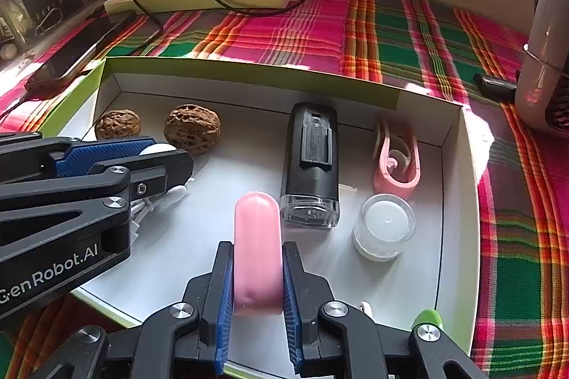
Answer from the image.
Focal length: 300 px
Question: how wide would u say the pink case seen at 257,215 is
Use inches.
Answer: 0.7 in.

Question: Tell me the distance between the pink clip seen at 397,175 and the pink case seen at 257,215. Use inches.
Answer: 2.9 in.

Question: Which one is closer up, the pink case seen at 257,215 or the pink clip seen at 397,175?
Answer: The pink case.

